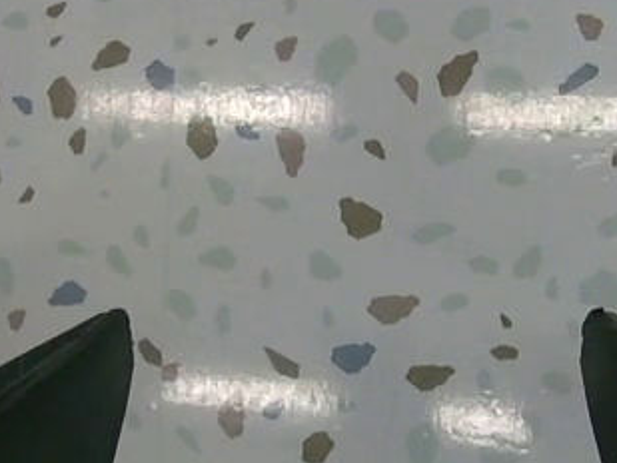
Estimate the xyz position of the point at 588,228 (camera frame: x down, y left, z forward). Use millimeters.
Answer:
(-1, -106, 291)

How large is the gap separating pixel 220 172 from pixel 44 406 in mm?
230

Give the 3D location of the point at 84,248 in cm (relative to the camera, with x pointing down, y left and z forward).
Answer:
(0.8, 10.0, 35.9)

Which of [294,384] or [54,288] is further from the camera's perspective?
[54,288]

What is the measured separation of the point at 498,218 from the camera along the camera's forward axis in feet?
0.988

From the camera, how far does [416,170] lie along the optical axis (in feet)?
1.019

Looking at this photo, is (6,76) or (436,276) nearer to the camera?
(436,276)

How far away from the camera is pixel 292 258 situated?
1.076ft

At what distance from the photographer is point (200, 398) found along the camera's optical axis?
34.3 centimetres

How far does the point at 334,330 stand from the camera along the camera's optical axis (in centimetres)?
32.3

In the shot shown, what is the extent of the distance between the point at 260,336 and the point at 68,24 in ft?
0.537

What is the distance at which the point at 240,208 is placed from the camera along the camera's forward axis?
33.4cm

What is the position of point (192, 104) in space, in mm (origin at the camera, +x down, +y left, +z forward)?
(-54, 49, 340)

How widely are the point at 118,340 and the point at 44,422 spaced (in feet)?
0.114

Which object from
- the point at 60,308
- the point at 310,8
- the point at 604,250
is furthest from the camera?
the point at 60,308

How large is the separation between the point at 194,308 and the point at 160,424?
54 millimetres

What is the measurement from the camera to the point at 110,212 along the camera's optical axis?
354 millimetres

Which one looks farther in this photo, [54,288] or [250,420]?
[54,288]

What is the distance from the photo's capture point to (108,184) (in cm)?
35.4

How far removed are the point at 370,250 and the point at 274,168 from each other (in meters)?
0.053

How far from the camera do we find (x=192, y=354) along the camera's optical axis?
343 millimetres

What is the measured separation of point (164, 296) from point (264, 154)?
7.7cm

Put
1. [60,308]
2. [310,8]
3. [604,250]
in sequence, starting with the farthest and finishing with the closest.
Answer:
1. [60,308]
2. [310,8]
3. [604,250]
